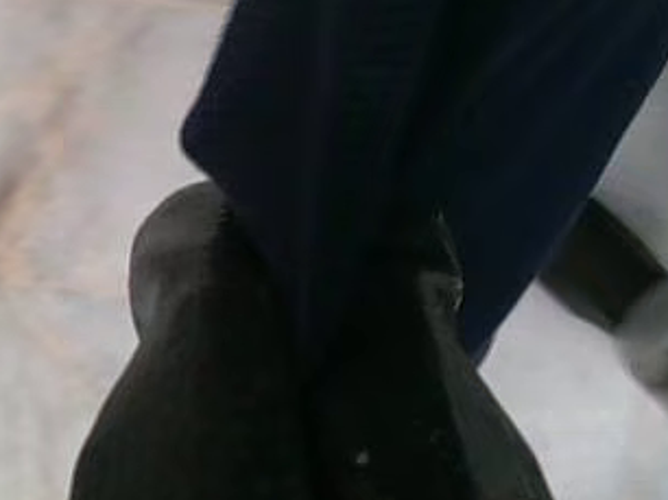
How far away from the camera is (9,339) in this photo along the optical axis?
68.3 centimetres

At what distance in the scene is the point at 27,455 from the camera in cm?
68.9

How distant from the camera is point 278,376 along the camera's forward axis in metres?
0.062

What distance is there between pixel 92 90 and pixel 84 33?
45 mm

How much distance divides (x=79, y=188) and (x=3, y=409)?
0.192 m

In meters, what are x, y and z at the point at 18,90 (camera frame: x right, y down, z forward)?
(-0.248, -0.126, 0.662)

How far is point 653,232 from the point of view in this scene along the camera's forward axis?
0.626 metres

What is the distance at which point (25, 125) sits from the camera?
26.12 inches

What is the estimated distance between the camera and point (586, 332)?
66.5cm

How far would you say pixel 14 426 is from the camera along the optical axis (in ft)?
2.262

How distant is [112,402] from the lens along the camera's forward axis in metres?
0.063

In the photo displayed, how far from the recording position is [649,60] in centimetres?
17.6

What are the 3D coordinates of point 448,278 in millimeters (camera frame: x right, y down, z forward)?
(9, 2, 73)

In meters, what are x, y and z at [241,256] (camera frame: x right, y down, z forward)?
(-0.008, 0.000, 0.071)
